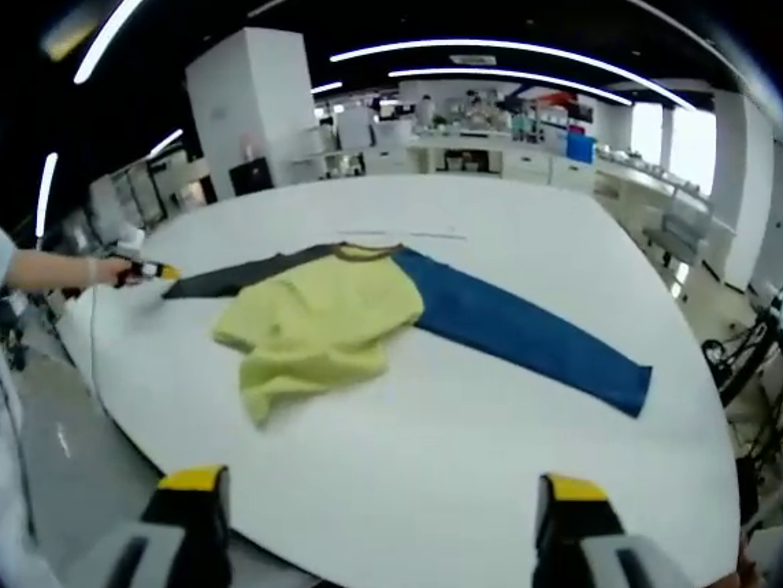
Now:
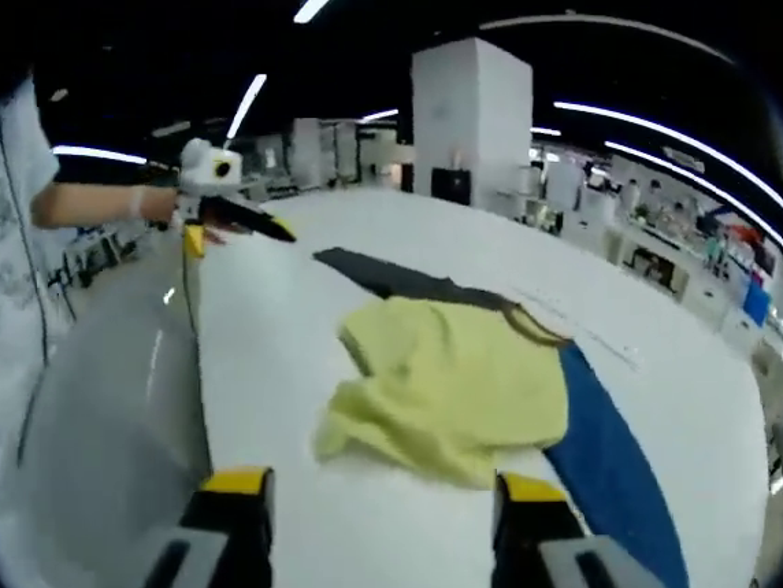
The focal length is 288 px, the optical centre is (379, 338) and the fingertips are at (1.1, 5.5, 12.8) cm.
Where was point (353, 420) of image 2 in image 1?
[263, 383]
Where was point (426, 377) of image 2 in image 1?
[294, 324]
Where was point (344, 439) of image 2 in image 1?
[266, 400]
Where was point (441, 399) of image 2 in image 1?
[315, 331]
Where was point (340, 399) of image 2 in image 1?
[245, 376]
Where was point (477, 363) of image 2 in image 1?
[329, 298]
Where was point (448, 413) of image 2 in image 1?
[325, 336]
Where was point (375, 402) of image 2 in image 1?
[270, 359]
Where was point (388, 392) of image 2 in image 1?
[274, 348]
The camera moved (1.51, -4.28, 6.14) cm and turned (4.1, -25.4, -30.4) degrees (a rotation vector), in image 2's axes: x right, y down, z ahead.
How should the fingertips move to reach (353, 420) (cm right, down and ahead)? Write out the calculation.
Match in image 1: (263, 383)
Lens distortion: too large to triangulate
Depth by eye ≈ 26.1 cm
Right of the camera ≈ -2.4 cm
Down from the camera ≈ 7.7 cm
Offset = (right, down, depth) − fingertips = (-2.4, 7.7, 26.1) − (1.1, 5.5, 12.8) = (-3.5, 2.2, 13.3) cm
Between the fingers? no
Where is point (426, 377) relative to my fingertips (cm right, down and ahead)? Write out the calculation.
Match in image 1: (294, 324)
Lens distortion: small
Corrected for the turn = (294, 324) rotated by (-4.1, 25.4, 30.4) degrees = (432, 337)
Parallax in y = 337 − 377 = -40 px
Pixels from centre = 337 − 338 = -1 px
Depth = (focal length × move down − pixels from centre × move ahead) ÷ parallax = (288 × (-4.28) − (-1) × 6.14) ÷ (-40) = (-1232.64 − (-6.14)) ÷ (-40) = -1226.5 ÷ (-40) = 30.7 cm
Right of the camera = (x − centre x) × depth ÷ focal length = (426 − 379) × 30.7 ÷ 288 = 5.0 cm
Down from the camera = (y − centre y) × depth ÷ focal length = (377 − 338) × 30.7 ÷ 288 = 4.2 cm
Offset = (right, down, depth) − fingertips = (5.0, 4.2, 30.7) − (1.1, 5.5, 12.8) = (3.9, -1.3, 17.9) cm
Between the fingers? no
